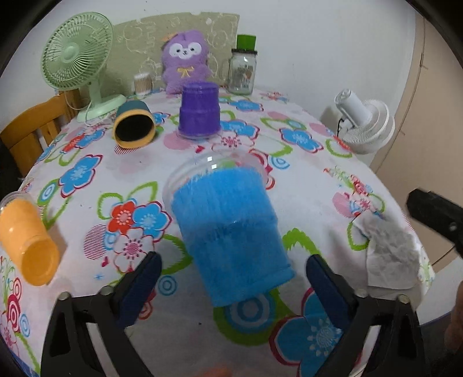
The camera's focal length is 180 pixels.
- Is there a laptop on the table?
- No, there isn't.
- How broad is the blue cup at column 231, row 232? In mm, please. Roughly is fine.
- 56 millimetres.
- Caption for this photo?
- A gripper reaches toward a blue cup over a table with a floral cloth.
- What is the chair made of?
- Wood, by the look of it.
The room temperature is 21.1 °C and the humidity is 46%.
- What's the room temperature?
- The room temperature is 21.1 °C.
